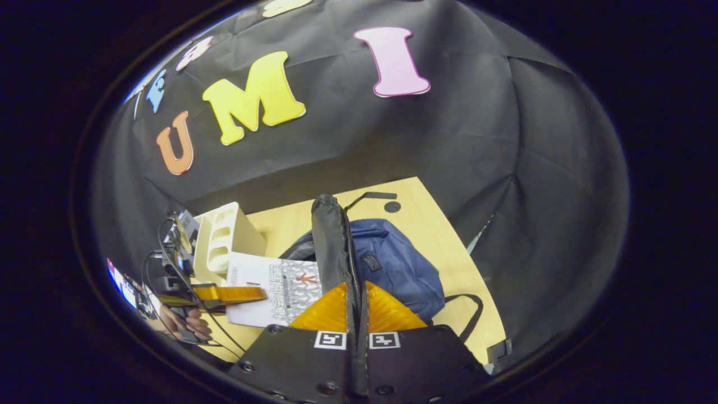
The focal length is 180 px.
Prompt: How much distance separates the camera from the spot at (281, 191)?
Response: 70 cm.

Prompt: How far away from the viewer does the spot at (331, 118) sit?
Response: 49 cm.

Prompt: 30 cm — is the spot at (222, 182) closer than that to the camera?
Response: No.

